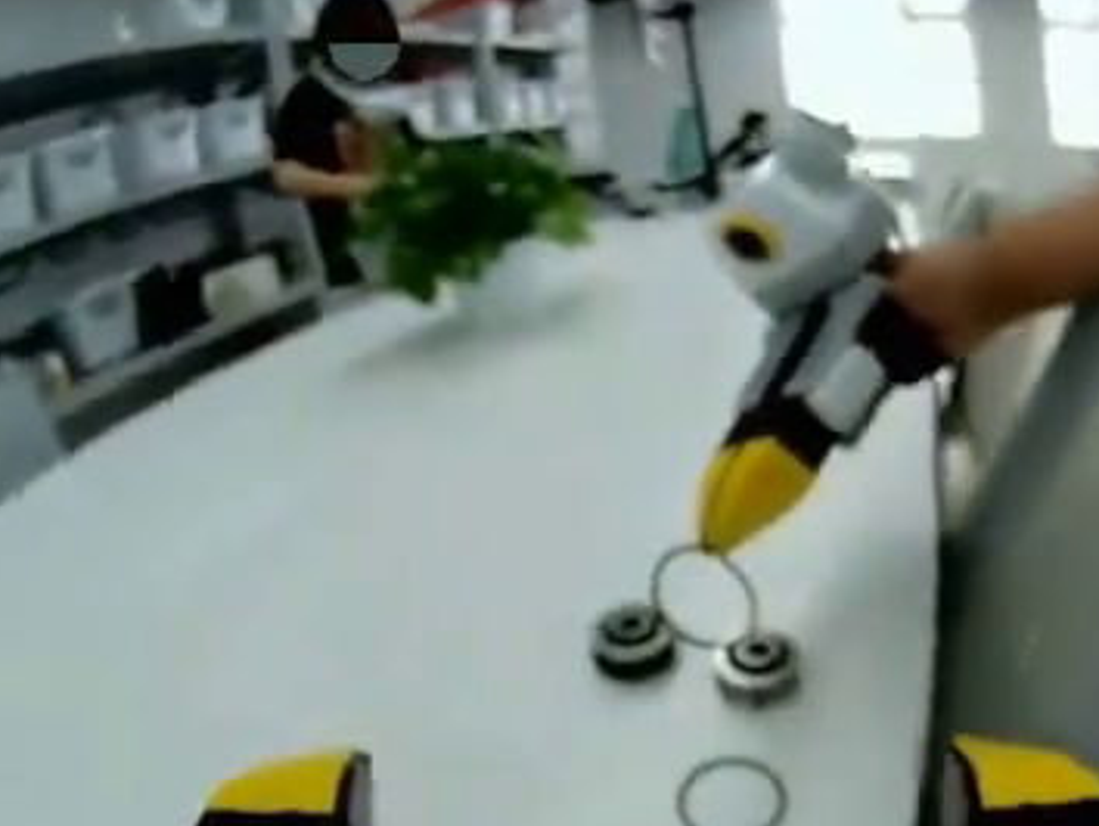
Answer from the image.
Would nudging the small metal wheel at [631, 635] leftward in the camera's view give it more room from the green plant at [451, 206]?
Answer:
no
If the items were listed from top to bottom as they appear in the image, would the small metal wheel at [631, 635] come before the green plant at [451, 206]?
Answer:
no
For a person standing opposite the camera and facing it, which side of the small metal wheel at [631, 635] is the green plant at [451, 206] on from their point of view, left or right?
Answer:
right
